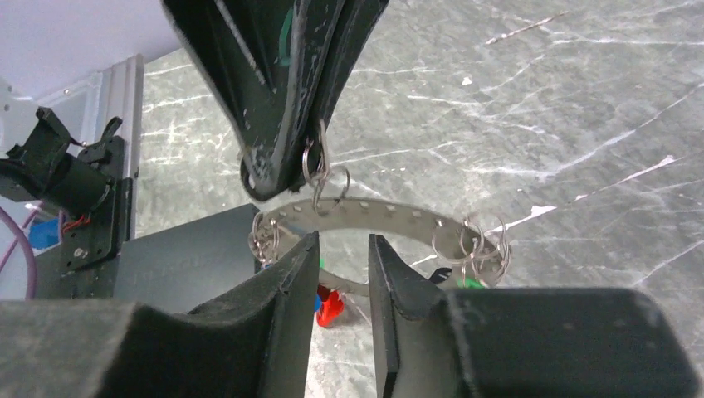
depth order the surface at x=631, y=179 vs the surface at x=147, y=138 - farther: the surface at x=147, y=138
the surface at x=631, y=179 / the surface at x=314, y=342 distance: 317 mm
the surface at x=436, y=52 to the surface at x=668, y=184 depth separation: 145 mm
which nearer the surface at x=387, y=192 or the surface at x=314, y=342: the surface at x=314, y=342
measured depth of the surface at x=12, y=119: 340 mm
range the surface at x=668, y=184 to the surface at x=436, y=52: 282 mm
